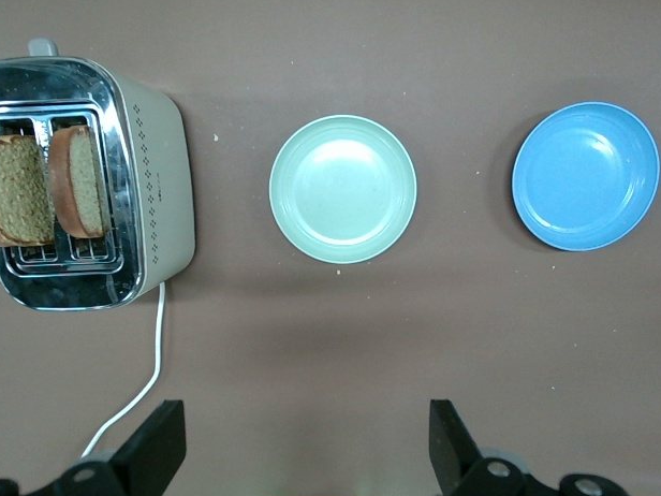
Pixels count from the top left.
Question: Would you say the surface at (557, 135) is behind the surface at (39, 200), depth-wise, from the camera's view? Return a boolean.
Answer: True

